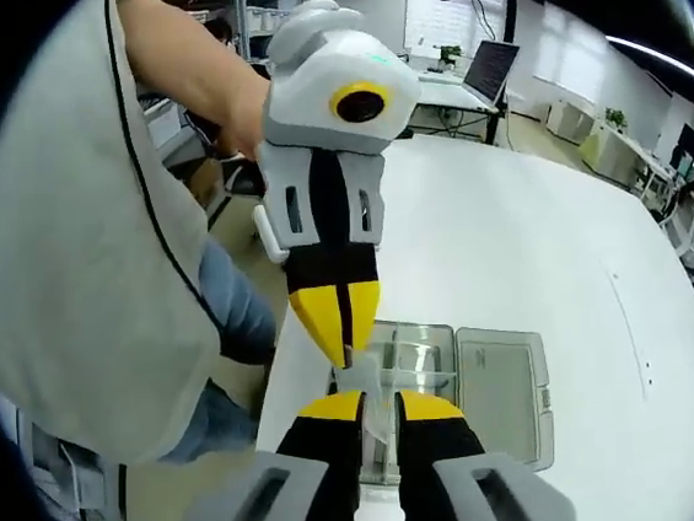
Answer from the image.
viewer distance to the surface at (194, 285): 10.3 inches
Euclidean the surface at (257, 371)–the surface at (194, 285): 34.4 inches
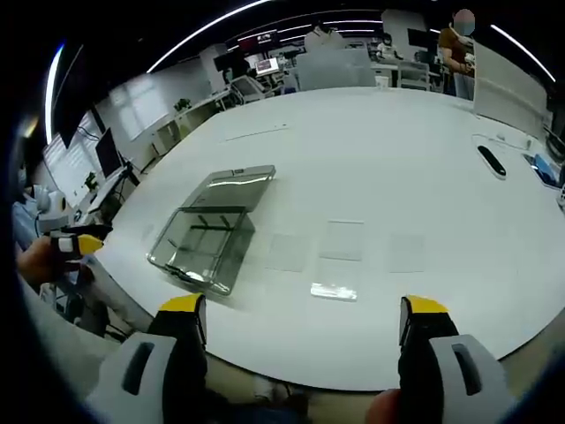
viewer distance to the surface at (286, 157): 15.9 inches
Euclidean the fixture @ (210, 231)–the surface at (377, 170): 12.4 inches
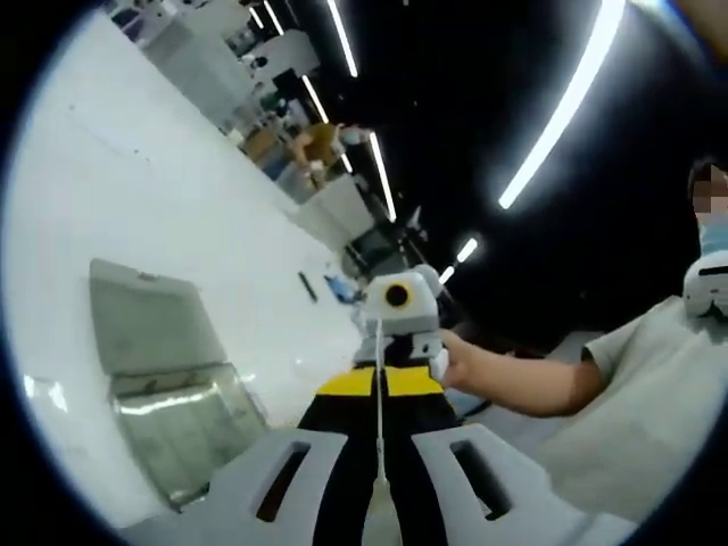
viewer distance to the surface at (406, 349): 8.7 inches
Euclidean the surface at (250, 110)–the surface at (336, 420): 118.6 inches
